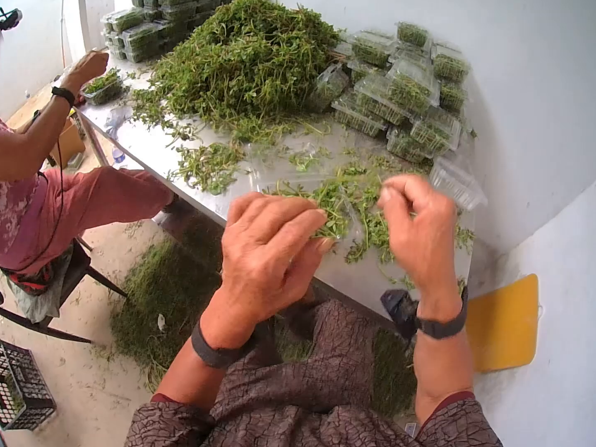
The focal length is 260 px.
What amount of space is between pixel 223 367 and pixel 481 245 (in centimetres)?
123.7

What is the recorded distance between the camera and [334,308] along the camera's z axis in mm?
516

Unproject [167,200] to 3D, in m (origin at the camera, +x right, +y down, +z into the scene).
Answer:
(-0.499, -0.087, 0.877)

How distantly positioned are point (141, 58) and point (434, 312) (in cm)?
97.1

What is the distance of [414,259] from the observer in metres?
0.203

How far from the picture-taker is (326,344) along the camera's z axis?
0.484m

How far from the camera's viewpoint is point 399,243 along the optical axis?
20.8cm

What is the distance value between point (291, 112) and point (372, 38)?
0.285 meters

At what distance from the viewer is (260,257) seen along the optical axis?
185 millimetres

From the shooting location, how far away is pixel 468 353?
21.5cm

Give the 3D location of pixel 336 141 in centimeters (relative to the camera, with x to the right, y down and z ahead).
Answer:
(7.9, -17.3, 51.0)

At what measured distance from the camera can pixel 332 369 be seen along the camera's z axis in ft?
1.449

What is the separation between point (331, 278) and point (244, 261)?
19.3 cm

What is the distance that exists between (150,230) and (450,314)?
1.251 m

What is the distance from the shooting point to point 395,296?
269mm

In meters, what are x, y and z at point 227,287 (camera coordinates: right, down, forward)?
(-0.063, 0.057, 0.218)

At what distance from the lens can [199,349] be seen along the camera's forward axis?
22.7cm
